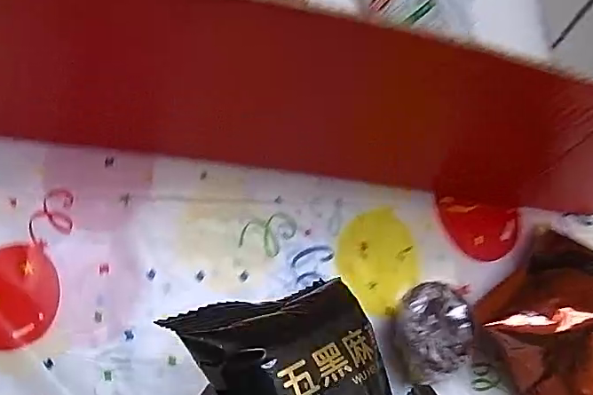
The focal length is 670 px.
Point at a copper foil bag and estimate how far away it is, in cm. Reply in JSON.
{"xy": [575, 350], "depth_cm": 23.5}
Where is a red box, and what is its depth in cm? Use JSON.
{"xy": [289, 85], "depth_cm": 20.5}
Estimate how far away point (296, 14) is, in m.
0.171
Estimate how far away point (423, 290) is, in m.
0.237
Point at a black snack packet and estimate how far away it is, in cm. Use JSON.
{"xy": [316, 376], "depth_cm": 13.6}
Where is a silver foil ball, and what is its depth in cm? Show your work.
Pixel: (433, 333)
Opposite edges: (426, 282), (440, 381)
Apparent span = sqrt((440 - 426)^2 + (381 - 282)^2) = 100 px
Actual span: about 3.6 cm
Depth = focal length * actual span / apparent span = 670 * 3.6 / 100 = 24.1 cm
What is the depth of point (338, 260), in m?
0.263
